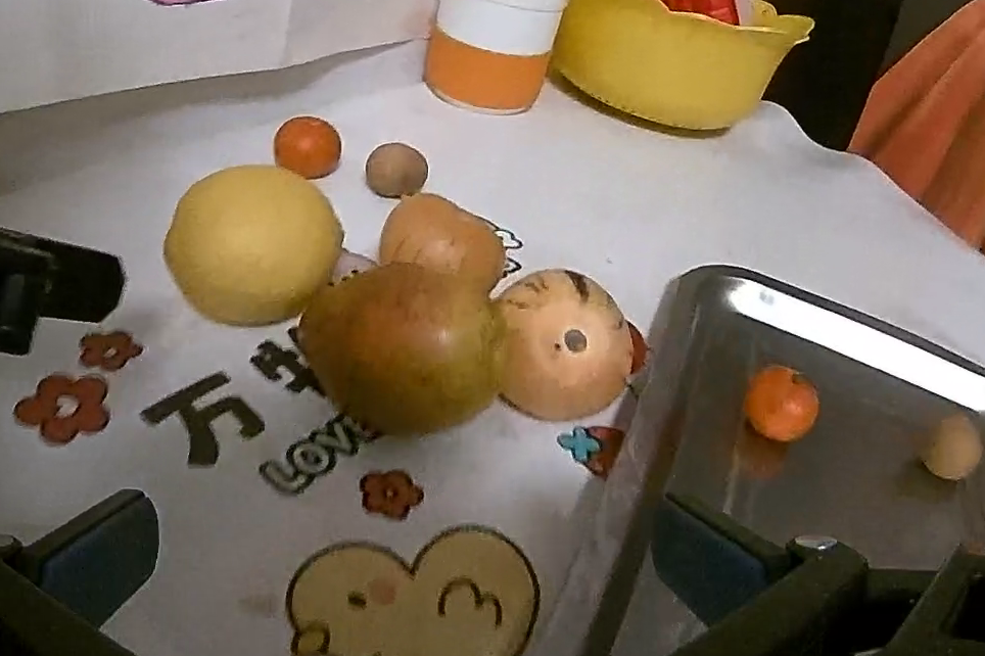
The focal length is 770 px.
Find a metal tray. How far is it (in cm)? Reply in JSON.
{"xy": [844, 325], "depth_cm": 32.2}
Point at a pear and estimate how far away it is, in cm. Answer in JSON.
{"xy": [405, 345], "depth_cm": 21.4}
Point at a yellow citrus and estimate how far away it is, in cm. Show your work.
Pixel: (252, 243)
Endpoints: (224, 325), (281, 167)
Apparent size = √((281 − 224)² + (325 − 167)²) = 168 px
Physical size ≈ 5.8 cm
Depth = focal length × physical size ÷ apparent size = 770 × 5.8 ÷ 168 = 26.6 cm
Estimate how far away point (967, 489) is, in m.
0.25
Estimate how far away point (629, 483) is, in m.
0.23
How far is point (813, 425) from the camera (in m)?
0.28
